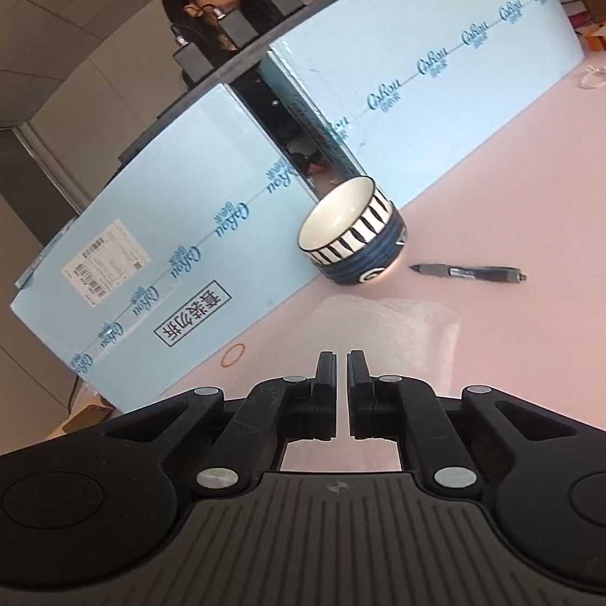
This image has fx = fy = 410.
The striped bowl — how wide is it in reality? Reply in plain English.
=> Best guess: 0.105 meters.
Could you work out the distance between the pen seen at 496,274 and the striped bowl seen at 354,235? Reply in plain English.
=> That's roughly 0.149 meters.
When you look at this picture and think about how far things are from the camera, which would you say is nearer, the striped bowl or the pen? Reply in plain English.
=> The pen is the nearer one.
